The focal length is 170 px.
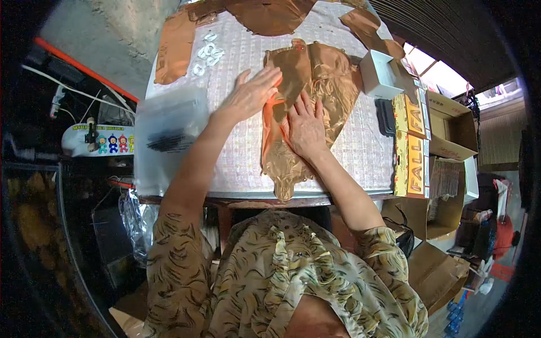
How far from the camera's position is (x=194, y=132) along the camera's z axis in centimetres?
38.7

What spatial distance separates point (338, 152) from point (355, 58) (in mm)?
313

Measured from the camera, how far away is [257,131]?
403 millimetres

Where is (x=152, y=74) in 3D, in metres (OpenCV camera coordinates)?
(-0.360, -0.298, 0.401)

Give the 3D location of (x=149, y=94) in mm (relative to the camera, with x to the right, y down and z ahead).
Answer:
(-352, -223, 398)

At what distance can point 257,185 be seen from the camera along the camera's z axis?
39.4 centimetres

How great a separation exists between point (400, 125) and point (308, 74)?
0.301 metres

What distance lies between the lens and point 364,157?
1.285ft

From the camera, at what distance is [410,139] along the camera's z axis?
37.4cm

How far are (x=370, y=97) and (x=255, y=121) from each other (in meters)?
0.331

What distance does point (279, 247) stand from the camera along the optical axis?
264 millimetres

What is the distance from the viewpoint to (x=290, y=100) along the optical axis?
388 millimetres

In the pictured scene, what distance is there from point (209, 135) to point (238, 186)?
0.133 metres

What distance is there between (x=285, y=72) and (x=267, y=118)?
0.148 meters

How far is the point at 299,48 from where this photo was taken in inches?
16.09

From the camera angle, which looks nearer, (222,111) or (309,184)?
(222,111)

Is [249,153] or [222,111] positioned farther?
[249,153]

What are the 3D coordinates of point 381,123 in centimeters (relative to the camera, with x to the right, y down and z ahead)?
(31.1, -12.2, 38.4)

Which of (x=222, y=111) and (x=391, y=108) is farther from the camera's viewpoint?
(x=391, y=108)

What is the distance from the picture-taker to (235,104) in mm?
355

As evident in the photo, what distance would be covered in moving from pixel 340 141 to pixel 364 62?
0.260 metres
